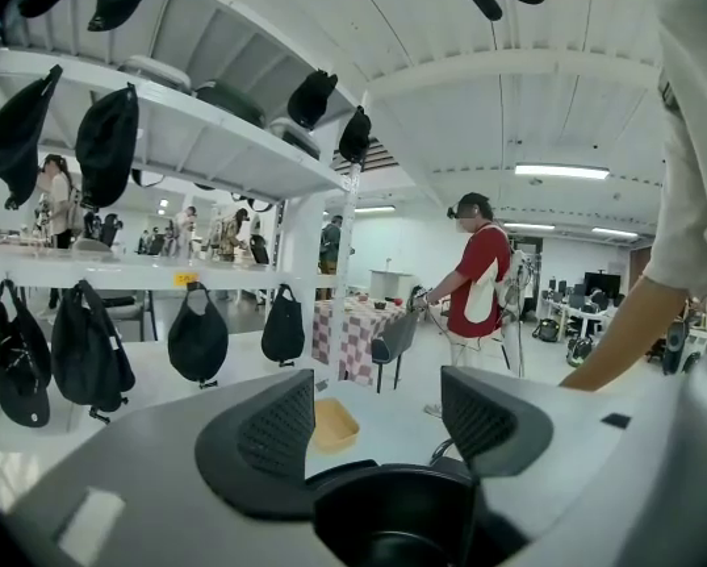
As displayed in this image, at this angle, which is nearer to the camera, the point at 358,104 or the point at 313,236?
the point at 358,104

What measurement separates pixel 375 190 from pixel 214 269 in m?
3.950

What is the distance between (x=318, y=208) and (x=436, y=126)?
6.619 ft

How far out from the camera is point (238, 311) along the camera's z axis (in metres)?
2.977

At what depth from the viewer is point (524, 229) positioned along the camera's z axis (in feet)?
12.324

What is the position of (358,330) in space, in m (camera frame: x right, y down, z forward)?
(0.026, 0.295, 1.220)

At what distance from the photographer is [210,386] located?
1.556 ft

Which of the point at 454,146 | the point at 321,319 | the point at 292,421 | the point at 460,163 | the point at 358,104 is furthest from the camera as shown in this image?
the point at 460,163

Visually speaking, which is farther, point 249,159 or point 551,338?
point 551,338

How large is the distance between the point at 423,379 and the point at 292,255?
5.882 feet

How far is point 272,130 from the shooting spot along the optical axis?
0.668 metres

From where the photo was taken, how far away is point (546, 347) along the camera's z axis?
8.368ft

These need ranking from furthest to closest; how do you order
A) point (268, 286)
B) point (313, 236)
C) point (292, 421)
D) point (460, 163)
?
point (460, 163), point (313, 236), point (268, 286), point (292, 421)

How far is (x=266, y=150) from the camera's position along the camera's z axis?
0.531 m

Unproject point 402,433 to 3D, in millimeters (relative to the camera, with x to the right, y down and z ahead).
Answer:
(123, 409, 458)

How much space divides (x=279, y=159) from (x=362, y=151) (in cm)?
37.6

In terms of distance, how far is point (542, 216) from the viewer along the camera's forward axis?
3.164 meters

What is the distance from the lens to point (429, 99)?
1.500m

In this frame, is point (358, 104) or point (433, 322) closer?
point (358, 104)

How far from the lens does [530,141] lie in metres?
1.534

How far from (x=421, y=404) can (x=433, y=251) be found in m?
3.413

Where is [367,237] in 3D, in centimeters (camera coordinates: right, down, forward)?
(34.2, -117.3, 493.9)

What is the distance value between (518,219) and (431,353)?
382.5cm
